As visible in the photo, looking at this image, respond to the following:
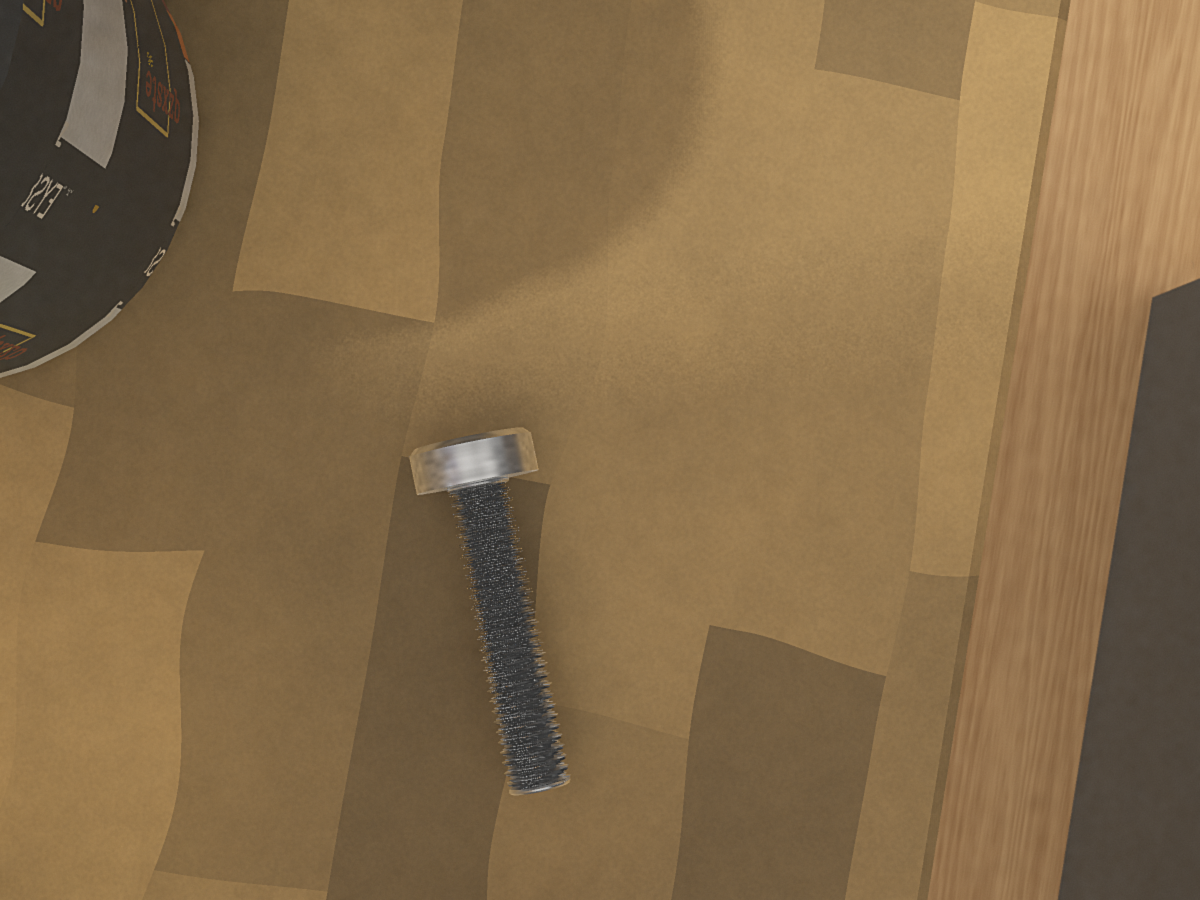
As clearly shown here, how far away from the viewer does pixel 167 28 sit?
0.287 metres

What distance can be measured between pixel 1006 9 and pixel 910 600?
95mm

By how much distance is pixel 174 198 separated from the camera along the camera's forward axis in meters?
0.291

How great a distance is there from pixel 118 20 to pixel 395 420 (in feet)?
0.262

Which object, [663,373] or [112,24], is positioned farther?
[663,373]

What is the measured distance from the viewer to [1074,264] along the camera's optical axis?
49.55 inches

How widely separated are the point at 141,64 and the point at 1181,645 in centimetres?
91.6

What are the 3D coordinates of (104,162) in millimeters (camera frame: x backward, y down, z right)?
(-252, -38, -65)

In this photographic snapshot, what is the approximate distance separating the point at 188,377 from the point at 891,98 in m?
0.120

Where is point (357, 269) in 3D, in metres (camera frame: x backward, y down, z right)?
(-0.304, -0.029, -0.038)

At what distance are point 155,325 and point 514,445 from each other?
0.207 ft

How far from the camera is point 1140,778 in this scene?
43.70 inches

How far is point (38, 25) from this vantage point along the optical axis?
21.5 cm

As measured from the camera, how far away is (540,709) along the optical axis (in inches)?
11.42

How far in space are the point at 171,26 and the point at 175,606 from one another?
9.0cm

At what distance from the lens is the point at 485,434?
0.286 meters

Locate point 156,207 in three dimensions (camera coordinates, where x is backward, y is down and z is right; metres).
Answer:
(-0.283, -0.036, -0.065)

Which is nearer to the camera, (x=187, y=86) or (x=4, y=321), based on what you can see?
(x=4, y=321)

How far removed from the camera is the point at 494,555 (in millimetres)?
290

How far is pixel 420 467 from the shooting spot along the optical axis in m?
0.288
